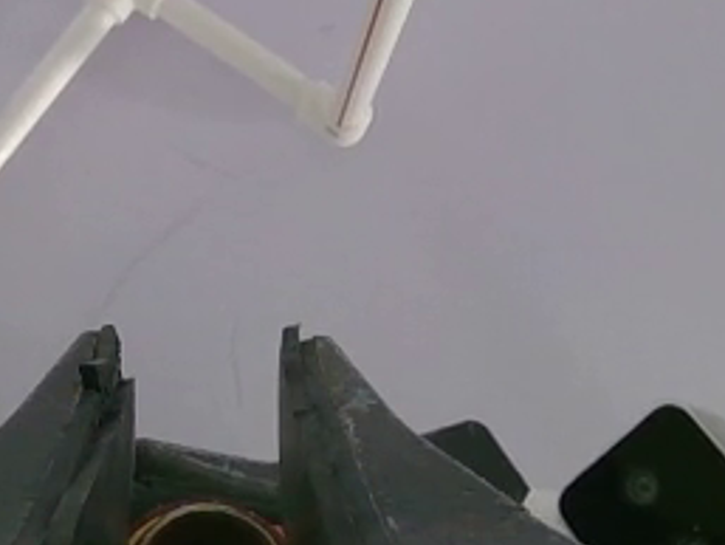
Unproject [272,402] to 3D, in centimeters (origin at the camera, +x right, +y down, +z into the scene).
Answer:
(-6.8, 9.5, 82.6)

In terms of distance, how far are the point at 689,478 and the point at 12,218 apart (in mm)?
637

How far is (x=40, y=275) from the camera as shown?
2.646 ft

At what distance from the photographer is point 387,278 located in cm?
82.7

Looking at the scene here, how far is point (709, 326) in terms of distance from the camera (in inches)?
33.41

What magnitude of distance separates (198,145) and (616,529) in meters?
0.588

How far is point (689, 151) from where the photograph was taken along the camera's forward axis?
842mm

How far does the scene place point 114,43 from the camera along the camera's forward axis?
0.804 meters

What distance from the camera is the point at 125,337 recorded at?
32.06 inches

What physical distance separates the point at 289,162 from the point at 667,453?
0.573 m

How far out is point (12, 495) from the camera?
85mm

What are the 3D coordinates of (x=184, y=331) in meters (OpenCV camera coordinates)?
(-0.133, 0.044, 0.818)

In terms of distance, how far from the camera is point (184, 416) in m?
0.821

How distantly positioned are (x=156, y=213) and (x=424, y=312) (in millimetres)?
211

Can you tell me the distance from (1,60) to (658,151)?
489 millimetres

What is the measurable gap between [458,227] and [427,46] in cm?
13.5

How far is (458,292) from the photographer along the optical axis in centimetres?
83.1

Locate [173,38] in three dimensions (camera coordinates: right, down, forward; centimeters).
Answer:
(-14.1, -17.4, 80.7)
